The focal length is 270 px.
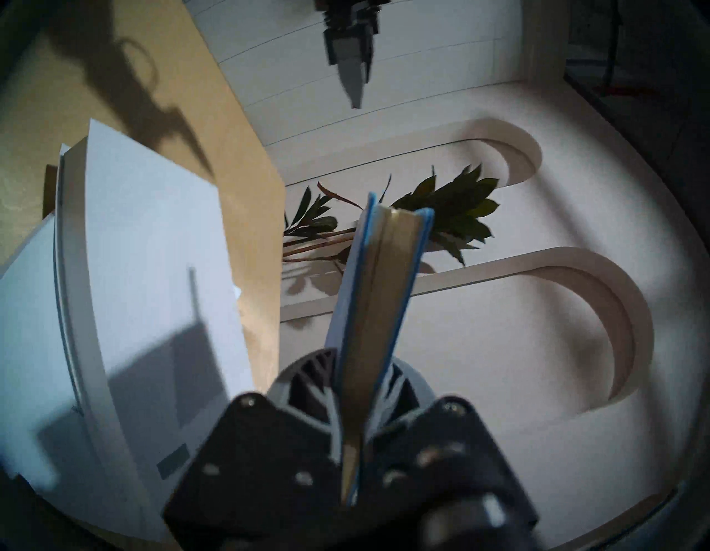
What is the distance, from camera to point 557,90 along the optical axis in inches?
76.99

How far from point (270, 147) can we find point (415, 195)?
180.6 centimetres

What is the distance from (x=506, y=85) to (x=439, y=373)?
254.6cm

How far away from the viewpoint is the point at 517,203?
1486 mm

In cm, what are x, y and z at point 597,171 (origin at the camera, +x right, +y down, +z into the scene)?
(159.4, -66.7, 145.4)

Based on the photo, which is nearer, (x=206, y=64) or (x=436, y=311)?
(x=206, y=64)

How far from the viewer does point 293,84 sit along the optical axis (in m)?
2.026

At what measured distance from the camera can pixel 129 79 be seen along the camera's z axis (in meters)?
0.244

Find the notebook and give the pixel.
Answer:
(381, 285)

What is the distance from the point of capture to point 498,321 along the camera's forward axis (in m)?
1.371

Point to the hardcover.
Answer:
[153, 270]

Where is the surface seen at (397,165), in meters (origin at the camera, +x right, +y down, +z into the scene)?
(0.387, -0.908, 2.187)

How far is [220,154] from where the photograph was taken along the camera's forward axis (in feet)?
1.407

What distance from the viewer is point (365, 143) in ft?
7.069

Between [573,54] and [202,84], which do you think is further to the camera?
[573,54]

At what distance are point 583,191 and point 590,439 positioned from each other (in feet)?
4.472

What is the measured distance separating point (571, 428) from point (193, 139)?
1470mm

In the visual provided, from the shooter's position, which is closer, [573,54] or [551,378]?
[551,378]

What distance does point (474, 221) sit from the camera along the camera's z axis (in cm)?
115.6
